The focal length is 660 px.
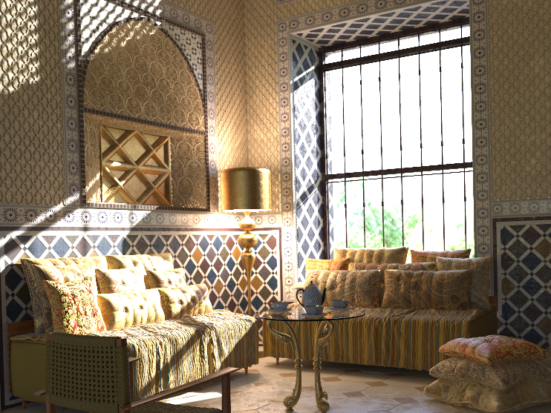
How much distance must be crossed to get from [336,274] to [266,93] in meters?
3.34

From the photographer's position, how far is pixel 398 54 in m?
10.6

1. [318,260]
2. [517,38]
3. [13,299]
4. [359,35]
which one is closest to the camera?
[13,299]

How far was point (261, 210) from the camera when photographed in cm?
1022

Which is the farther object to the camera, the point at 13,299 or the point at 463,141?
the point at 463,141

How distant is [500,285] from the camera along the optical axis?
8.64 metres

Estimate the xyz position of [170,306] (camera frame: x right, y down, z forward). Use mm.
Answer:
(-1283, 1224, 7953)

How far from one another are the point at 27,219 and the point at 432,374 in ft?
15.3

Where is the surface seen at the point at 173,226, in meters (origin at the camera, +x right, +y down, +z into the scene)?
(-1.44, 0.28, 9.24)

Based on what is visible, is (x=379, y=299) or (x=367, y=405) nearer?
(x=367, y=405)

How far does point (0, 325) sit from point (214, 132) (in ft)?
14.9

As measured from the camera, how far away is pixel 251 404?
22.2 ft

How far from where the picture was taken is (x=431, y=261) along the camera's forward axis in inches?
352

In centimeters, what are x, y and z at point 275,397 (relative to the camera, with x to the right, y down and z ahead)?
(0, 209, 708)

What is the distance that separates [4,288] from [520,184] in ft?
20.9

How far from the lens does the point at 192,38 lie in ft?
32.3

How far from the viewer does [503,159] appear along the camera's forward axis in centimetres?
870

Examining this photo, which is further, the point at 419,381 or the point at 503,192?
the point at 503,192

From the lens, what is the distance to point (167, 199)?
31.5ft

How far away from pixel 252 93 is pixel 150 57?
7.45ft

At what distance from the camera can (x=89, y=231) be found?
26.1 ft

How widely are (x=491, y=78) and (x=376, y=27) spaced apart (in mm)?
2280

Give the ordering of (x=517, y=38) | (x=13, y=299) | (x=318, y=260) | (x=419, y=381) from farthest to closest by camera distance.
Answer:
(x=318, y=260) > (x=517, y=38) > (x=419, y=381) > (x=13, y=299)
